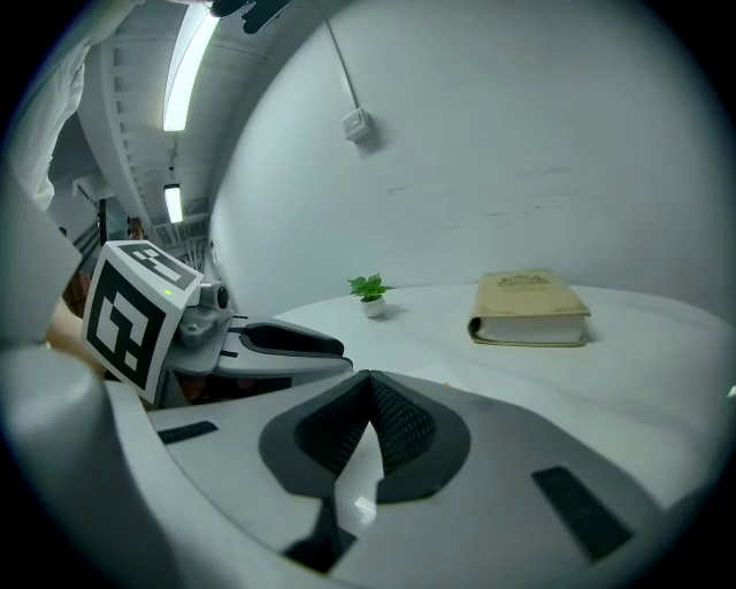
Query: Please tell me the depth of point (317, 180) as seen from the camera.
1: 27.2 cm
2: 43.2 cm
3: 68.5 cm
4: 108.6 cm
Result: 3
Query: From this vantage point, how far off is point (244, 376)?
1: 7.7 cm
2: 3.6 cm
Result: 1
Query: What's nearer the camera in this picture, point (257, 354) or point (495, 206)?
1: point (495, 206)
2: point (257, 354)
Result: 2
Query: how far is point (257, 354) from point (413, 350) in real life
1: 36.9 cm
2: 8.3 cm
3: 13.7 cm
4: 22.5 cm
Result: 4
